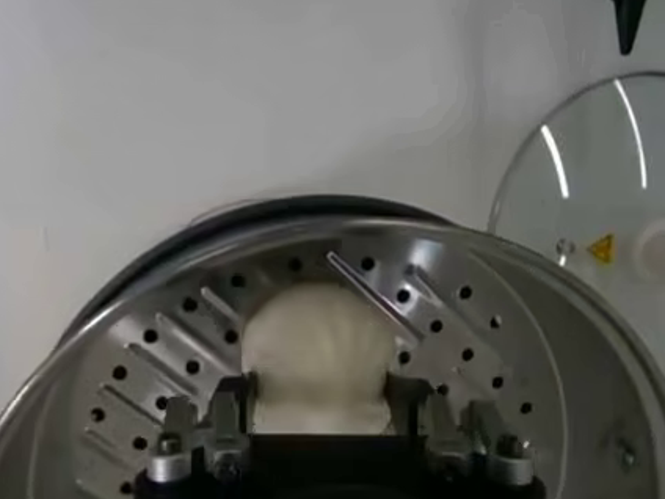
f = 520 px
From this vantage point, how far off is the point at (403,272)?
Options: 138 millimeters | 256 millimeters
256 millimeters
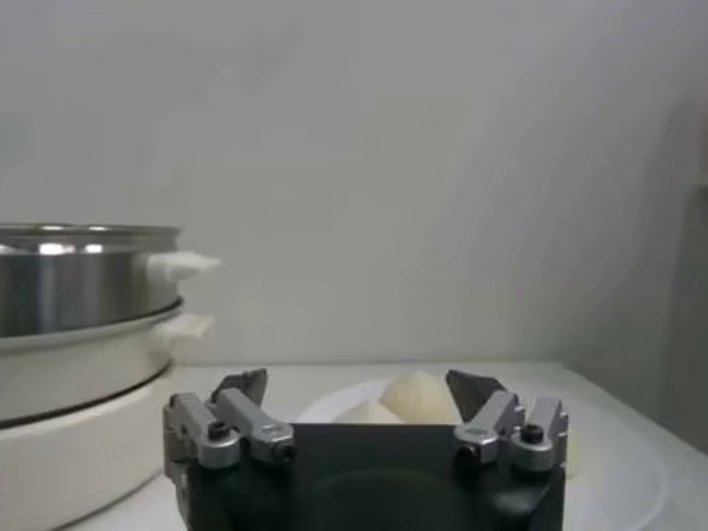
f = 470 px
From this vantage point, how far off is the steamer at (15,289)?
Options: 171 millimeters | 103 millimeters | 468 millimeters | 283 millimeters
283 millimeters
